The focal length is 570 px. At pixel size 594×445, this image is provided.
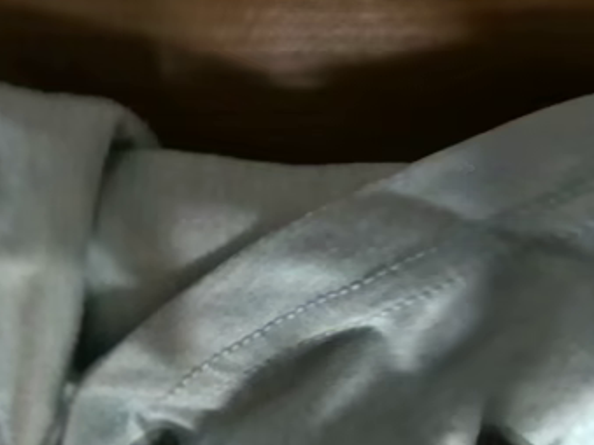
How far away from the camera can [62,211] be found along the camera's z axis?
0.101 meters

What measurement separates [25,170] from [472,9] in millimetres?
81

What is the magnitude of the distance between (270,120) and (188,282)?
0.035m

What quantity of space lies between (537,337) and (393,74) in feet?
0.188

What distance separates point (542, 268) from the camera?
0.107 metres

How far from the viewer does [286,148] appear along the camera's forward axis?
0.114 metres

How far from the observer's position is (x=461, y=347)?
0.109 metres

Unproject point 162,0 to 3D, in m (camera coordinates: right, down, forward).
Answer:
(-0.023, -0.038, 0.101)

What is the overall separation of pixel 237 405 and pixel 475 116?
7.3 cm

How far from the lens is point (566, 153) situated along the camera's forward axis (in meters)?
0.101

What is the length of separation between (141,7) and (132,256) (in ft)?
0.145

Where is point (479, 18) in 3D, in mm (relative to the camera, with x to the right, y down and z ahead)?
(32, -36, 99)

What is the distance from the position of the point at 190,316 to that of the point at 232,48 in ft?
0.163

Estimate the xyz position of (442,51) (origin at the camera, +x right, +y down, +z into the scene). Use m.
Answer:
(0.026, -0.031, 0.103)

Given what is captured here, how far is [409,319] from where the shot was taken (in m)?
0.107

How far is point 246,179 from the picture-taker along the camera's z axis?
107 mm

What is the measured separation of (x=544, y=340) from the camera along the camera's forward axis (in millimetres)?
107

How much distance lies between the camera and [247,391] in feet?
0.368
